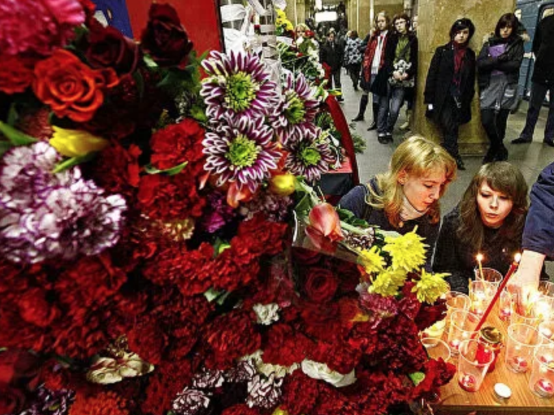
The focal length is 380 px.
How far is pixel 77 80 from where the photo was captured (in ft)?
1.81

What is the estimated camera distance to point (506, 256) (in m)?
2.13

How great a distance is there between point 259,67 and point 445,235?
6.48 ft

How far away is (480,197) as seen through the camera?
2081 millimetres

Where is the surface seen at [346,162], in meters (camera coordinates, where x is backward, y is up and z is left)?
(-2.85, 0.34, -0.53)

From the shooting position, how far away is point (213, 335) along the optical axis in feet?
2.37

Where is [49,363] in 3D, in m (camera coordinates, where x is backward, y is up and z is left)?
(-0.73, -0.28, 0.41)

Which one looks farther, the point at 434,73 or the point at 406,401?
the point at 434,73

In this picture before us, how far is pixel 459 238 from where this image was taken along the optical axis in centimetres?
219

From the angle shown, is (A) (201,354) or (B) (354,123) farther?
(B) (354,123)

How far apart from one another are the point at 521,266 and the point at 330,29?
11567 mm

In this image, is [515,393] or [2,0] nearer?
[2,0]

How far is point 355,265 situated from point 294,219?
6.0 inches

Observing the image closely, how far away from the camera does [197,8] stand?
1.93 meters

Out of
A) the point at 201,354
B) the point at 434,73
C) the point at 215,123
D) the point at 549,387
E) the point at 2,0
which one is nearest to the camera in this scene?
the point at 2,0

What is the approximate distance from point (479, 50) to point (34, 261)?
565 cm

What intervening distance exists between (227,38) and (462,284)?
1866 millimetres

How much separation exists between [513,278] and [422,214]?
0.54 m

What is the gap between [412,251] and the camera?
2.50ft

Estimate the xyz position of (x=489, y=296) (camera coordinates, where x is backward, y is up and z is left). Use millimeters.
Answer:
(-1497, -368, -879)

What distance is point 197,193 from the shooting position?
66 centimetres

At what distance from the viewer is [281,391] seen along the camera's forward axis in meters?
0.86

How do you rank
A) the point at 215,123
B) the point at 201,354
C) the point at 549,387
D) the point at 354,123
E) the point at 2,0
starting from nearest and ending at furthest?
1. the point at 2,0
2. the point at 215,123
3. the point at 201,354
4. the point at 549,387
5. the point at 354,123
